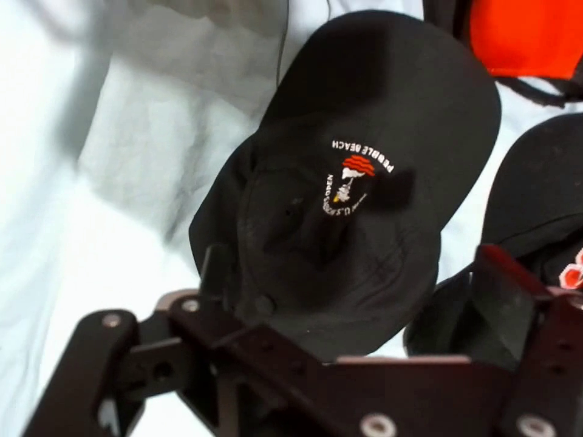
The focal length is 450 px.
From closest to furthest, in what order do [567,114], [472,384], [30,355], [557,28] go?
[472,384] < [557,28] < [567,114] < [30,355]

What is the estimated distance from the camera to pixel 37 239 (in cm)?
39.7

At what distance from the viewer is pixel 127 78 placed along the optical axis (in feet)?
1.174

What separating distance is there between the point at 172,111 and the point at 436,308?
272 mm

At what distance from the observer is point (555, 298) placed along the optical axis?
0.411ft

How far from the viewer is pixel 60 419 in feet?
0.253

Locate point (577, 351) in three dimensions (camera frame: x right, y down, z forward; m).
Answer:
(0.058, 0.027, 0.093)

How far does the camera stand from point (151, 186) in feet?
1.256

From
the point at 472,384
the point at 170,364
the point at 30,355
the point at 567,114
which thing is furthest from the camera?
the point at 30,355

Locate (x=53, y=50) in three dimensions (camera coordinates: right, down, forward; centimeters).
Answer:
(-18.9, -13.4, 34.6)

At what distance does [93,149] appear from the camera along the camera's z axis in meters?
0.375

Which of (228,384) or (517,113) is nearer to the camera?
(228,384)

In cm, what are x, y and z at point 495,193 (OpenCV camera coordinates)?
(16.0, -1.9, 35.8)

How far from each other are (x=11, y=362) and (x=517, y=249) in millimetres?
485

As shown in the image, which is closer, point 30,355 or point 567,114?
point 567,114

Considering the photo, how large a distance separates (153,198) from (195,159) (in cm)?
5.3

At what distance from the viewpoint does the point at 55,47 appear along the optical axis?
1.136 feet

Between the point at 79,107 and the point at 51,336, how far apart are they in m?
0.234

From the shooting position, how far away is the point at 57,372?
8.8 centimetres

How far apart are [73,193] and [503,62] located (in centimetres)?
35.1

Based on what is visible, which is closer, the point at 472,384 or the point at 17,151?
the point at 472,384

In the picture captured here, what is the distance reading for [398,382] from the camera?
3.62 inches

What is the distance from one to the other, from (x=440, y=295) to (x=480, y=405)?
0.984 feet
